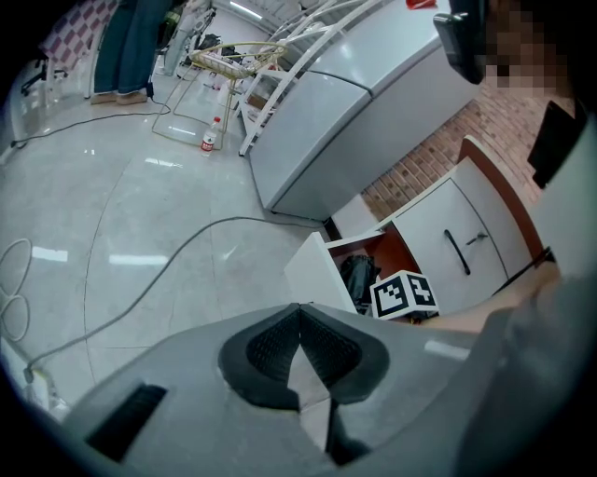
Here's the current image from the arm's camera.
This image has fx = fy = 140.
Q: Where in the image do you see a grey cabinet, and how far from the camera (in millimeters)? Don't guess: give "missing" if it isn't shown.
A: (x=354, y=122), 414 millimeters
